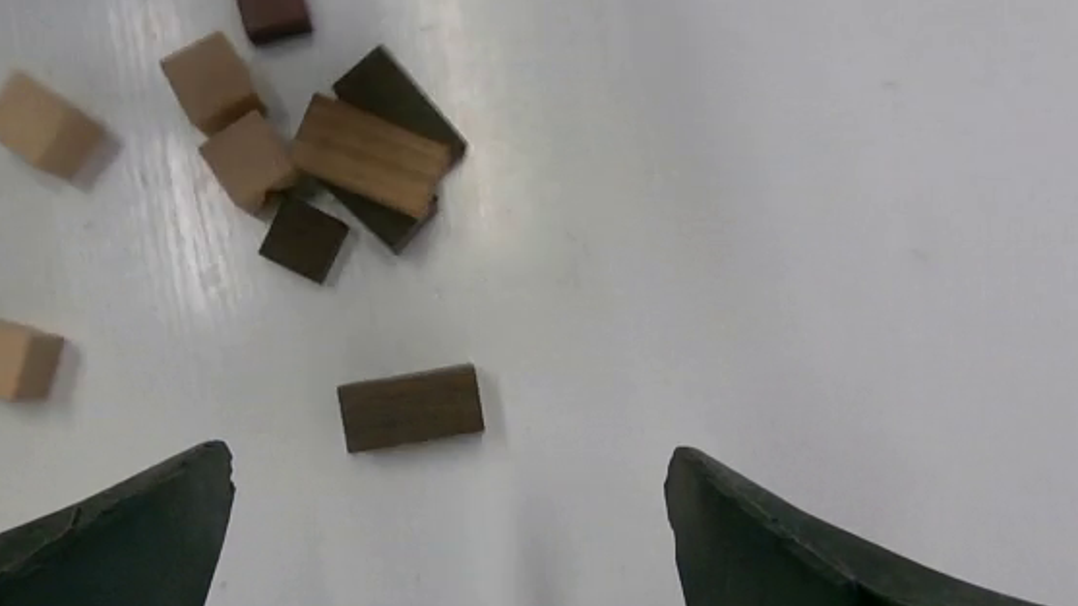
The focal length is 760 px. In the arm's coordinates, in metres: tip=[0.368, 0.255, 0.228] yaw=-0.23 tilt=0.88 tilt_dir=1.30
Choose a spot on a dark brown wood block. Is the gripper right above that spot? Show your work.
Dark brown wood block: at (374, 86)
Where the gripper would land: (446, 412)
Gap right in the image ≈ -0.033 m
Gap up in the image ≈ 0.148 m
Image right, in the arm's axes = (cos(yaw), sin(yaw)) = (cos(-0.23), sin(-0.23)) = (0.974, -0.228)
Image up, in the arm's axes = (-sin(yaw), cos(yaw)) = (0.228, 0.974)
Move = gap right × image right + gap up × image up = -0.033 × (0.974, -0.228) + 0.148 × (0.228, 0.974) = (0.002, 0.152) m
Target = tip + move = (0.368, 0.255) + (0.002, 0.152) = (0.370, 0.407) m
Length of the move = √(0.002² + 0.152²) = 0.152 m
Lined up (within 0.02 m)? 0.152 ≥ 0.02, so no
